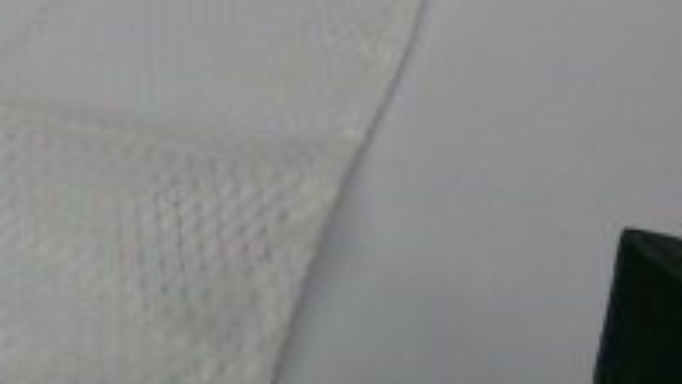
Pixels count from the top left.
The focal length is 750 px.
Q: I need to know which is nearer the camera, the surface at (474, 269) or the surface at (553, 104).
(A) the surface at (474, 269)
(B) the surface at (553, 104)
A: A
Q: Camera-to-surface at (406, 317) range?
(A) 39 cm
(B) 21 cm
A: B
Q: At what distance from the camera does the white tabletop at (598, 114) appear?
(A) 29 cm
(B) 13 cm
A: A
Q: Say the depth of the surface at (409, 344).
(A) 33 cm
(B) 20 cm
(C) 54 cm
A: B
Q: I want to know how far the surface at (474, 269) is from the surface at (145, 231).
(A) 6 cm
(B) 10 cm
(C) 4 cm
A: B
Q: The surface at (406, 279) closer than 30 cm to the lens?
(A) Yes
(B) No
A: A
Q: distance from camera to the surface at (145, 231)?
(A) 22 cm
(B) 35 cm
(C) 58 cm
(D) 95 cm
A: A
